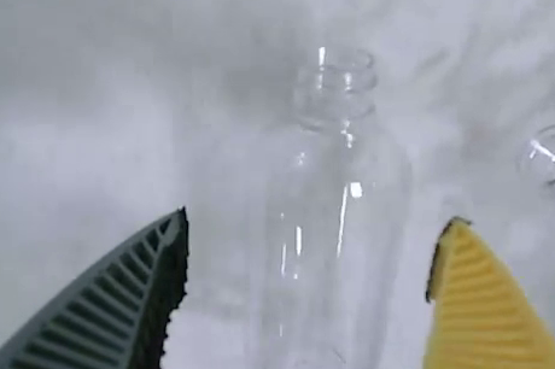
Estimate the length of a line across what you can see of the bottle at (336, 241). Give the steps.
Physical span ≈ 4.3 cm
Edge pixels: (262, 235), (397, 247)
Span in the image = √((397 − 262)² + (247 − 235)²) = 136 px
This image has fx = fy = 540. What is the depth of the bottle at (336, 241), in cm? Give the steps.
Distance = focal length × physical span ÷ span in the image = 540 × 4.3 ÷ 136 = 17.1 cm
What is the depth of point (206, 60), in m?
0.143
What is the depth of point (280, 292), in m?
0.180
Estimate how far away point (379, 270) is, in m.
0.176
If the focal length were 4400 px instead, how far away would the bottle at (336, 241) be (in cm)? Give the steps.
Distance = focal length × physical span ÷ span in the image = 4400 × 4.3 ÷ 136 = 139.1 cm
